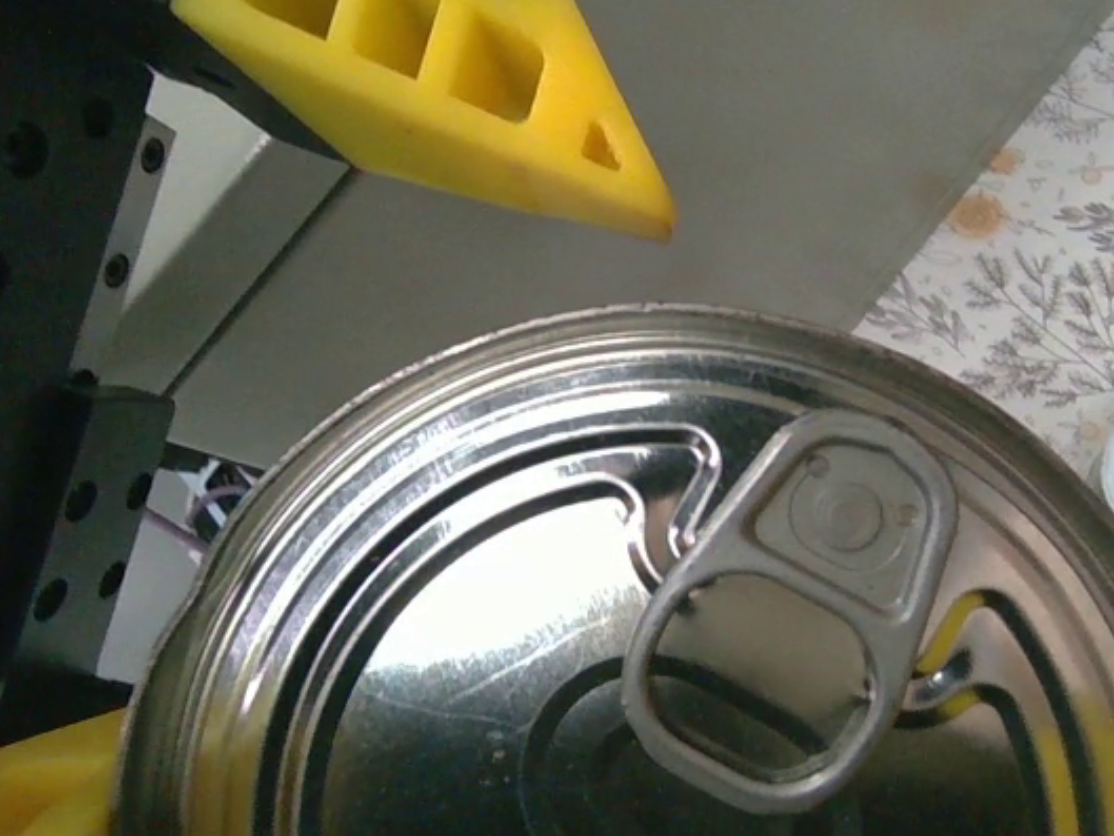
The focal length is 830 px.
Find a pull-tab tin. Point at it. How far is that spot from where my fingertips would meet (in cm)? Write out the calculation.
Where the fingertips would meet: pixel (663, 708), depth ≈ 9.3 cm
Pull-tab tin: pixel (803, 523), depth ≈ 6.3 cm
Forward = object depth - fingertip depth = 6.3 - 9.3 = -3.0 cm
Right of the fingertips ≈ 1.0 cm
Down from the fingertips ≈ -2.6 cm
Total distance = √(forward² + right² + down²) = √((-3.0)² + 1.0² + (-2.6)²) = 4.1 cm
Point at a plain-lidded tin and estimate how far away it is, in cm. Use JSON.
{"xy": [378, 712], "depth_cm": 6.5}
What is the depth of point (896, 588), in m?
0.061
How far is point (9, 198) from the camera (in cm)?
9.6
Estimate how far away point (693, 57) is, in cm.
24.6
